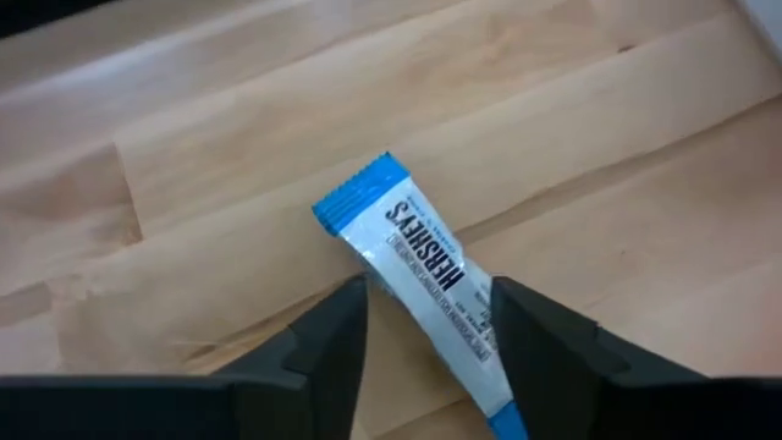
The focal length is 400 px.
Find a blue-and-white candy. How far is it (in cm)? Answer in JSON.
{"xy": [423, 264], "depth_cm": 12.1}
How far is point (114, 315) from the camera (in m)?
0.129
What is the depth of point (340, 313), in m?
0.081
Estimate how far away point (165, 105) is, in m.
0.144
